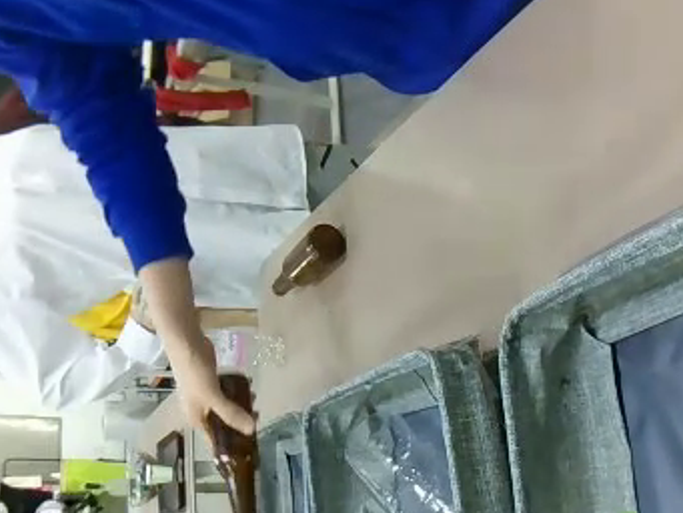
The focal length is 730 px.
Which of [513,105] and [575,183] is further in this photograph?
[513,105]

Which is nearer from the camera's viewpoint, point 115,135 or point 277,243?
point 115,135

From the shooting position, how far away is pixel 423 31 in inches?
29.02

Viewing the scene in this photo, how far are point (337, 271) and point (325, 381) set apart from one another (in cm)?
15.5

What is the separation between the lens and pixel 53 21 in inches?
26.25

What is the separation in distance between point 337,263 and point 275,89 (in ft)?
8.683

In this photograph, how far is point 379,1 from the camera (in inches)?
27.21

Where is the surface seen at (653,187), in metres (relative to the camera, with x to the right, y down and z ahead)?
(0.226, -0.055, 0.493)

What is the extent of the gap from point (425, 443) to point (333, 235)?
35.1cm

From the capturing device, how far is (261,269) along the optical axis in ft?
4.320

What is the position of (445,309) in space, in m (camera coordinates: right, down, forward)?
(0.107, 0.054, 0.738)

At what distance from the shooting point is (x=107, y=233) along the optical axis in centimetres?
124.4

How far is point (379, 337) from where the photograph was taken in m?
0.861

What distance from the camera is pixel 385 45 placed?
0.751 m

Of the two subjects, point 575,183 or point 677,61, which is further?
point 575,183

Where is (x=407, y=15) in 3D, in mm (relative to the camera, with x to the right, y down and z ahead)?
(65, -249, 717)

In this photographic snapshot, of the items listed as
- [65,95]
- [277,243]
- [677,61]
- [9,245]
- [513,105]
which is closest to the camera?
[677,61]

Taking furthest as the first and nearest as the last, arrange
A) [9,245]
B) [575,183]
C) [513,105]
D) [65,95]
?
[9,245], [65,95], [513,105], [575,183]

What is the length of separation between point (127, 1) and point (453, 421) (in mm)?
482

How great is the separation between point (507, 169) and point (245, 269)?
2.428ft

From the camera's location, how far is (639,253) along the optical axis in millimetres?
404

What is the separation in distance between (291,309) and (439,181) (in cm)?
45.0

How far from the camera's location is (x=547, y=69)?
2.043 feet
